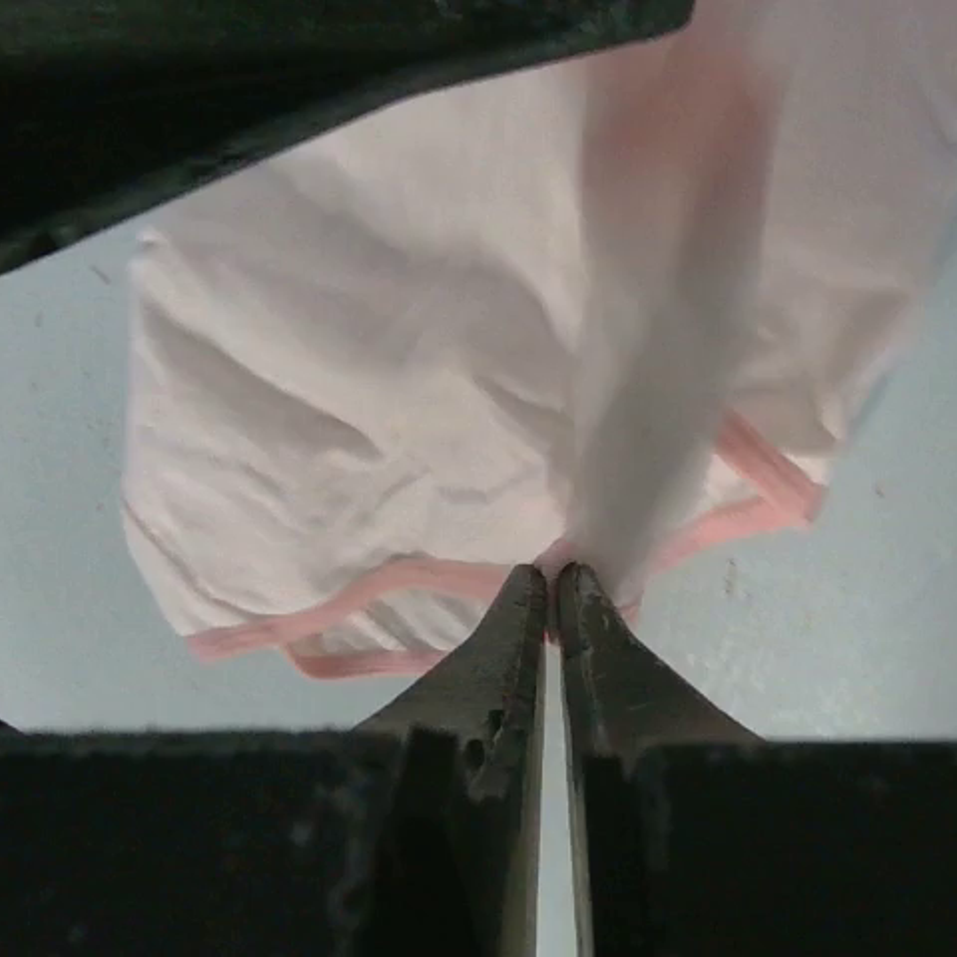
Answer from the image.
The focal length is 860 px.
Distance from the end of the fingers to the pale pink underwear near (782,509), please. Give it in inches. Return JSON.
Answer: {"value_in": 2.0}
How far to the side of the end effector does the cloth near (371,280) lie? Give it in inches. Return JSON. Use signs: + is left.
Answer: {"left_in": 1.6}
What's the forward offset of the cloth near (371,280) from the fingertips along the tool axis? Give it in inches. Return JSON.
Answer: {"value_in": 2.8}
